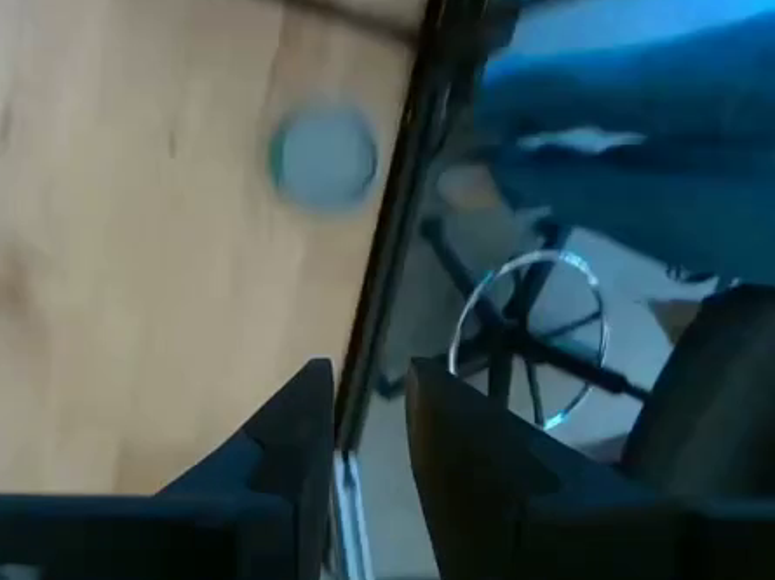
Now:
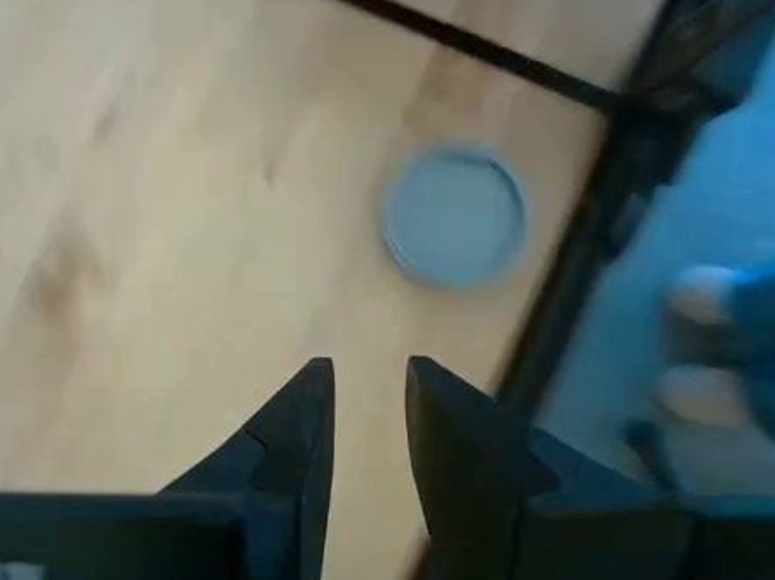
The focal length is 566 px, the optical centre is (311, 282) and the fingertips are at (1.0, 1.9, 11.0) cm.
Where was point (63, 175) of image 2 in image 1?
out of view
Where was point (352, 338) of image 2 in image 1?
[263, 277]
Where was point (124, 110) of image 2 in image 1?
[19, 110]
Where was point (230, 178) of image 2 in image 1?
[139, 157]
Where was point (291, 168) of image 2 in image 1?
[190, 137]
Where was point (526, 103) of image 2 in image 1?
[357, 47]
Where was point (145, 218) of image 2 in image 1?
[71, 208]
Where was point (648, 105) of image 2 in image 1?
[446, 49]
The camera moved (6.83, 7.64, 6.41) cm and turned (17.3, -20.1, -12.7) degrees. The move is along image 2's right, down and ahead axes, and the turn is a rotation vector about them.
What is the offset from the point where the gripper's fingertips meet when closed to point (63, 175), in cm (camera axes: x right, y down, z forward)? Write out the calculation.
In image 1: out of view, so can't triangulate
Depth ≈ 29.0 cm
Right of the camera ≈ -12.8 cm
Down from the camera ≈ -5.6 cm
Offset = (right, down, depth) − fingertips = (-12.8, -5.6, 29.0) − (1.0, 1.9, 11.0) = (-13.8, -7.5, 18.0) cm
Is that point where the fingertips would close? no
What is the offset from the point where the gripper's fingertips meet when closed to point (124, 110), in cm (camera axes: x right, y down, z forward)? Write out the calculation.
In image 1: (19, 110)
Lens distortion: small
Without the rotation = (19, 110) rotated by (-17.3, 20.1, 12.7) degrees = (267, 263)
Parallax in y = 263 − 110 = 153 px
Pixels from centre = 263 − 282 = -19 px
Depth = (focal length × move down − pixels from centre × move ahead) / parallax = (566 × 7.64 − (-19) × 6.41) / 153 = (4324.24 − (-121.79)) / 153 = 4446.03 / 153 = 29.1 cm
Right of the camera = (x − centre x) × depth / focal length = (124 − 311) × 29.1 / 566 = -9.6 cm
Down from the camera = (y − centre y) × depth / focal length = (110 − 282) × 29.1 / 566 = -8.8 cm
Offset = (right, down, depth) − fingertips = (-9.6, -8.8, 29.1) − (1.0, 1.9, 11.0) = (-10.6, -10.7, 18.1) cm
Is that point where the fingertips would close? no
